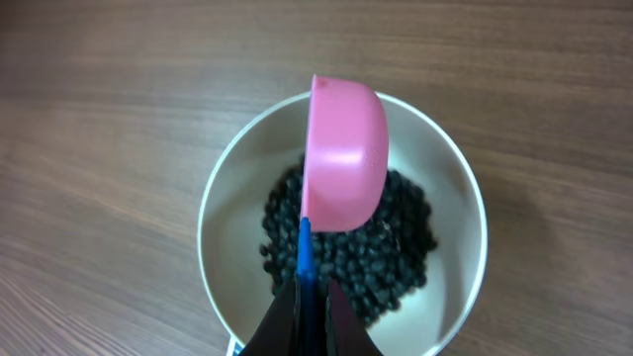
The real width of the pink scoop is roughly 0.03 m.
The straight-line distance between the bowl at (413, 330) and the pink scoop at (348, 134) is 0.12 m.
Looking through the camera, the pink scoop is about 0.13 m away.
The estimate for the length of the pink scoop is 0.06 m.
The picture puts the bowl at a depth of 0.18 m.
